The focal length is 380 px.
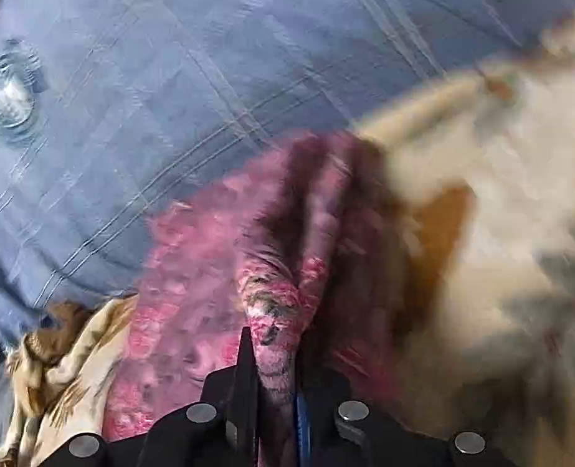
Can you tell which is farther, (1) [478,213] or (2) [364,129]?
(2) [364,129]

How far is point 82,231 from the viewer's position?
442 mm

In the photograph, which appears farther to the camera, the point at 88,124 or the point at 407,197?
the point at 88,124

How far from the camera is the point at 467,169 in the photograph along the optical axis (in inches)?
8.43

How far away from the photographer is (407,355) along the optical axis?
0.169 m

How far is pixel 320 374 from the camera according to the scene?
101 millimetres

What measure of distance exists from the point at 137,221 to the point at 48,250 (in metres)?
0.196

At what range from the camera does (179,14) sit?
0.287 metres

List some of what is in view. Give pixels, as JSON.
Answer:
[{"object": "purple cloth", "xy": [276, 258]}]

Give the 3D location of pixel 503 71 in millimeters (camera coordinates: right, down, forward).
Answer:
(171, -127, 246)

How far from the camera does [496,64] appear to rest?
0.828 ft

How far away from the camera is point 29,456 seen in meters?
0.399

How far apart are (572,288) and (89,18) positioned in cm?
44.3

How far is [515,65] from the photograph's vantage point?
240mm

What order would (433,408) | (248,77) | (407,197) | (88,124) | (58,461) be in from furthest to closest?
(88,124), (248,77), (407,197), (433,408), (58,461)

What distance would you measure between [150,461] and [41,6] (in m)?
0.471

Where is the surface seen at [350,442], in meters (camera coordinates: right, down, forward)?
(0.015, 0.048, 0.078)

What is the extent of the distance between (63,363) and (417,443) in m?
0.571
